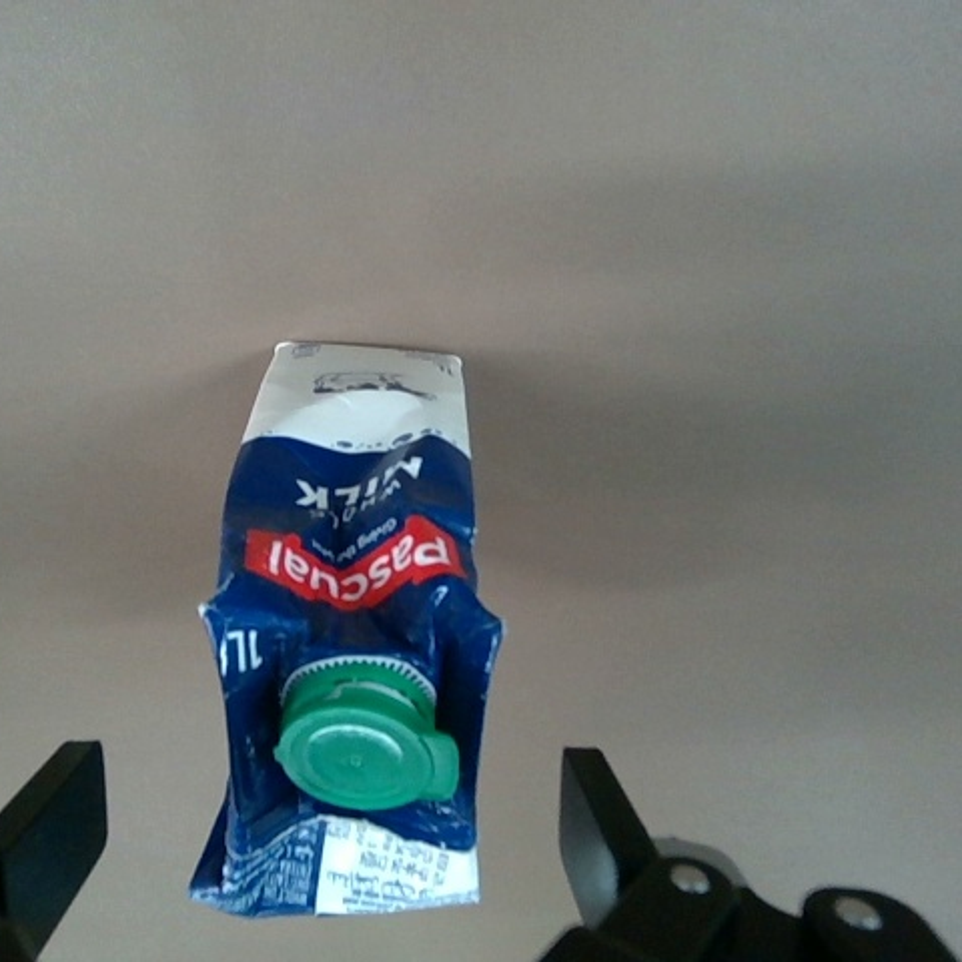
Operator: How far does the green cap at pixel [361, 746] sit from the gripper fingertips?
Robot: 1.0 inches.
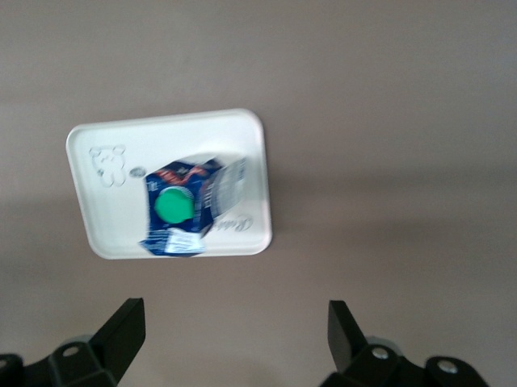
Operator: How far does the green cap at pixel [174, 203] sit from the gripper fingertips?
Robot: 7.2 inches.
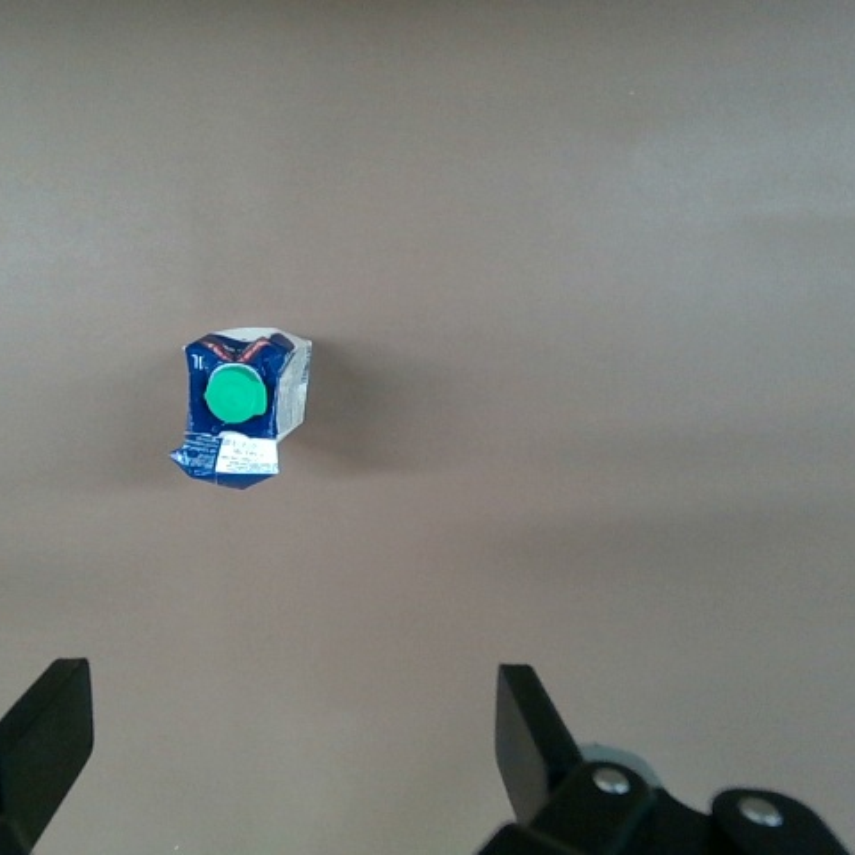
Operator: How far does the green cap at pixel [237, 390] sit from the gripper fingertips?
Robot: 9.4 inches.
